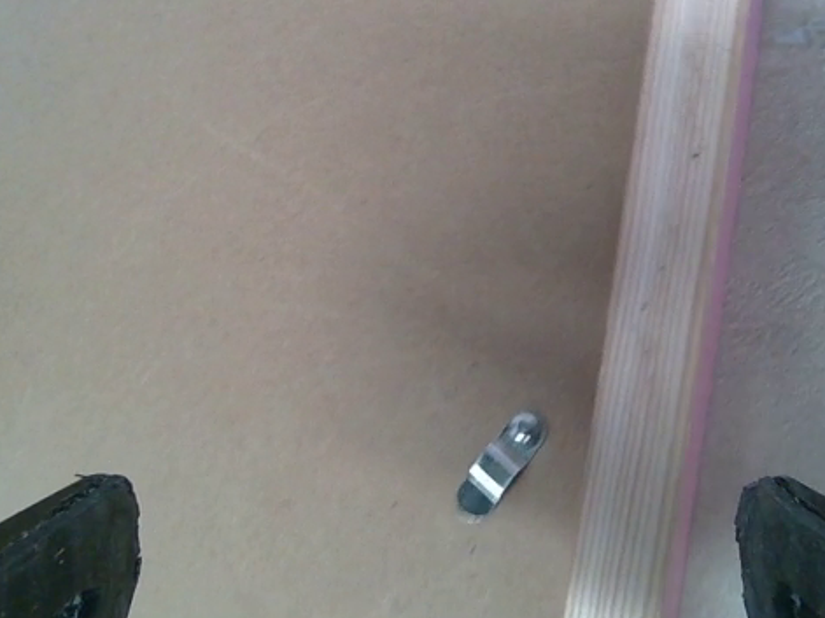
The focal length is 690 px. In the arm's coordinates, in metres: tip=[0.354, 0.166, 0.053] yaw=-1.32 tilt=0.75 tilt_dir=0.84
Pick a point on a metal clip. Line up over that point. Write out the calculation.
Metal clip: pixel (500, 464)
Where the gripper would land: (537, 478)
Gap right in the picture ≈ -0.007 m
Gap up in the picture ≈ 0.002 m
Picture right, in the arm's axes = (cos(yaw), sin(yaw)) = (cos(-1.32), sin(-1.32)) = (0.248, -0.969)
Picture up, in the arm's axes = (-sin(yaw), cos(yaw)) = (0.969, 0.248)
Move = gap right × picture right + gap up × picture up = -0.007 × (0.248, -0.969) + 0.002 × (0.969, 0.248) = (0.000, 0.007) m
Goal = tip + move = (0.354, 0.166) + (0.000, 0.007) = (0.354, 0.173) m
Length of the move = √(0.000² + 0.007²) = 0.007 m
Lined up already (within 0.02 m)? 0.007 < 0.02, so yes
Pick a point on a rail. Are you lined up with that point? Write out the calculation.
Rail: pixel (669, 298)
Where the gripper would land: (537, 478)
Gap right in the picture ≈ 0.026 m
Gap up in the picture ≈ 0.033 m
Picture right, in the arm's axes = (cos(yaw), sin(yaw)) = (cos(-1.32), sin(-1.32)) = (0.248, -0.969)
Picture up, in the arm's axes = (-sin(yaw), cos(yaw)) = (0.969, 0.248)
Move = gap right × picture right + gap up × picture up = 0.026 × (0.248, -0.969) + 0.033 × (0.969, 0.248) = (0.038, -0.017) m
Goal = tip + move = (0.354, 0.166) + (0.038, -0.017) = (0.392, 0.149) m
Length of the move = √(0.038² + (-0.017)²) = 0.042 m
Lined up (within 0.02 m)? 0.042 ≥ 0.02, so no
